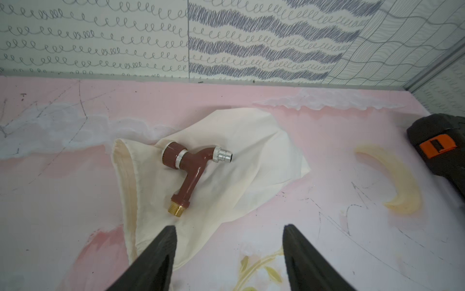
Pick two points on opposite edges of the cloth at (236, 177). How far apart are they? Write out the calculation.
Real size ≈ 28.9 cm
Opposite edges: (123, 211), (304, 158)
Size in pixels = √((304 − 123)² + (211 − 158)²) = 189 px
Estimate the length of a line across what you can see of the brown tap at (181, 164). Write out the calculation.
Real size ≈ 7.2 cm
Opposite edges: (164, 149), (198, 180)
Size in pixels = √((198 − 164)² + (180 − 149)²) = 46 px
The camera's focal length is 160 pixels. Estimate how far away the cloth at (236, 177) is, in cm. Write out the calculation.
Depth = focal length × real size ÷ size in pixels = 160 × 28.9 ÷ 189 = 24.5 cm
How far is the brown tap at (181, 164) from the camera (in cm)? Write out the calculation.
Depth = focal length × real size ÷ size in pixels = 160 × 7.2 ÷ 46 = 25.0 cm
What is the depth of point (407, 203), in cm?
33.1
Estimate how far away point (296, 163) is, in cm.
28.2
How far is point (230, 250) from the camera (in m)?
0.235
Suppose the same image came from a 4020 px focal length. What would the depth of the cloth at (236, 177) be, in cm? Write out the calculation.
Depth = focal length × real size ÷ size in pixels = 4020 × 28.9 ÷ 189 = 614.7 cm
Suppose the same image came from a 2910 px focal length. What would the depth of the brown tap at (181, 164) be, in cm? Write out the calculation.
Depth = focal length × real size ÷ size in pixels = 2910 × 7.2 ÷ 46 = 455.5 cm
